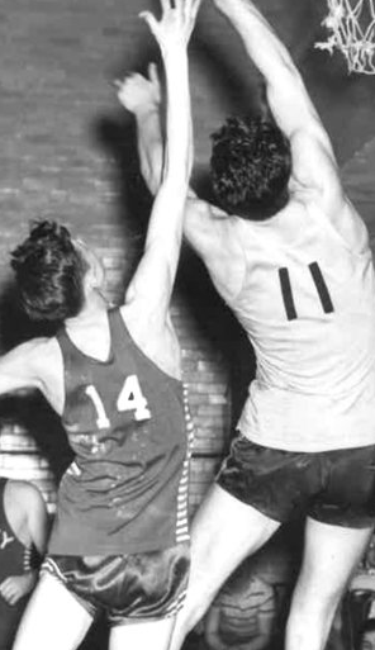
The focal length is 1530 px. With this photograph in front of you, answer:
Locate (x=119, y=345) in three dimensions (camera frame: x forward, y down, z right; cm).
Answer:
(507, 7, -22)

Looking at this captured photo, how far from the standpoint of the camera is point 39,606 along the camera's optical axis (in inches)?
200

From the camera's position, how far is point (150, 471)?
5.14 metres

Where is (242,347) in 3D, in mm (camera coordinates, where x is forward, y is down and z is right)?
(12758, 190, 460)

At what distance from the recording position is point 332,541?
5736 mm

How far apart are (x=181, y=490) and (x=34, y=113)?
7741 mm

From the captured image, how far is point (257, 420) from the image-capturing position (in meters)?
5.76

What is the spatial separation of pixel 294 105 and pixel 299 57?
683 cm

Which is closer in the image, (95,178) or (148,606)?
(148,606)

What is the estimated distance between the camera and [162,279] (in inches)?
199

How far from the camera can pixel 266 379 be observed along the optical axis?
5.77m

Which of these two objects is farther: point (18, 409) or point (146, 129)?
point (18, 409)

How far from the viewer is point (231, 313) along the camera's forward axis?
12.7m

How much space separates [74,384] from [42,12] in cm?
798

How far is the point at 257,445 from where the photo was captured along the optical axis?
18.8 feet

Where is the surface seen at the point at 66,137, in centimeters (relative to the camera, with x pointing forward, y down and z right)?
(1263, -154, -99)

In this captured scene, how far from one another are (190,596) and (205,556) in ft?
0.52

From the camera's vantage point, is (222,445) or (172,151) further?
(222,445)

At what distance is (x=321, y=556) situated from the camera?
18.9ft

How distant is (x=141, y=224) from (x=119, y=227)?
0.61ft

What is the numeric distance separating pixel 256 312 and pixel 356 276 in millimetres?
385
